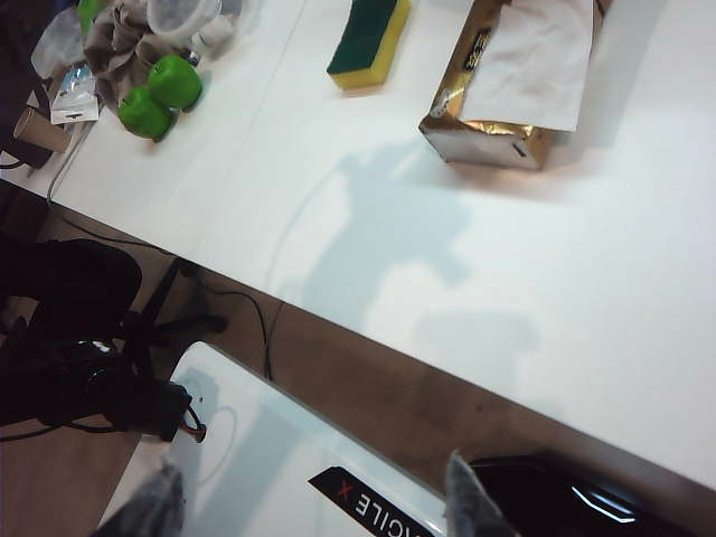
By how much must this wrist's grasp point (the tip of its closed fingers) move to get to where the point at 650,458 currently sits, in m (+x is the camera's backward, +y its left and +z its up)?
(-0.207, -0.178, -0.076)

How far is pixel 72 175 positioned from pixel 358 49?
2.900ft

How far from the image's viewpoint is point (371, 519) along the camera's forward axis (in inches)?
15.92

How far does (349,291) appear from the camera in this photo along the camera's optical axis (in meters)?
0.499

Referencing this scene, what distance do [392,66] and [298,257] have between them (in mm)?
239

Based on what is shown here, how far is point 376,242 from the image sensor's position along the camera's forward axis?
499mm

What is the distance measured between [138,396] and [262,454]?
146 mm

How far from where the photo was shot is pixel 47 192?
1.236m

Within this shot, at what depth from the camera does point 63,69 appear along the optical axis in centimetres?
115.3

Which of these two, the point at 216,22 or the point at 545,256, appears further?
the point at 216,22

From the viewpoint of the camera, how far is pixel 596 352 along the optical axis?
340mm

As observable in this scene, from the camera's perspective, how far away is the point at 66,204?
1.118 meters

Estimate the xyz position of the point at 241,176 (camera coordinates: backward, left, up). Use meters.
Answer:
(-0.700, 0.170, 0.125)

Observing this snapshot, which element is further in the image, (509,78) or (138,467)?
(138,467)

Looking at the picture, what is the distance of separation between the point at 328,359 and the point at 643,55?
1295 millimetres

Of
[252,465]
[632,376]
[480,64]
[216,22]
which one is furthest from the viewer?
[216,22]

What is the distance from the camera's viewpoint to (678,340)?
1.028 ft

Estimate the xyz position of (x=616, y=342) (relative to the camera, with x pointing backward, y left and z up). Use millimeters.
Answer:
(-335, -165, -50)

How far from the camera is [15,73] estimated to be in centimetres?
125.0

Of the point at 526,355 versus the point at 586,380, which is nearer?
the point at 586,380

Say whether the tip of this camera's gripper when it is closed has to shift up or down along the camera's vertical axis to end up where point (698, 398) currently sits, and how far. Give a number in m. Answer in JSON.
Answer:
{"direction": "down", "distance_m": 0.040}

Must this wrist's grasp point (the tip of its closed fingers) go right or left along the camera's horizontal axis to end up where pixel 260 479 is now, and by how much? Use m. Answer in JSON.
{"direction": "left", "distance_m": 0.092}

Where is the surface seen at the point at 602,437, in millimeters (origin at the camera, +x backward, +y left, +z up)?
(-321, -150, -108)

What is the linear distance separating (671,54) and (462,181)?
0.589ft

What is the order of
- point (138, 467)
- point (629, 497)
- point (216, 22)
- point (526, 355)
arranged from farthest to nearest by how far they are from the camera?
point (629, 497), point (216, 22), point (138, 467), point (526, 355)

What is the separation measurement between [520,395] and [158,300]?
2.102 meters

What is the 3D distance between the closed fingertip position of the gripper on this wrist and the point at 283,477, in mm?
418
